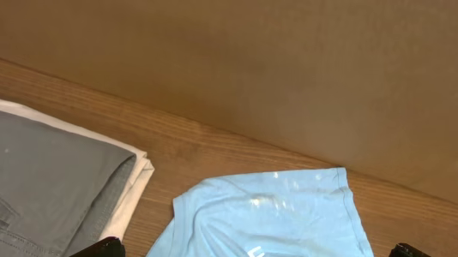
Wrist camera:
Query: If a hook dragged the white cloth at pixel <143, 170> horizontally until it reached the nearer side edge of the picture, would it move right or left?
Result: Left.
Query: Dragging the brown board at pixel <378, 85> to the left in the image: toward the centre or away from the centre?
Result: Toward the centre.
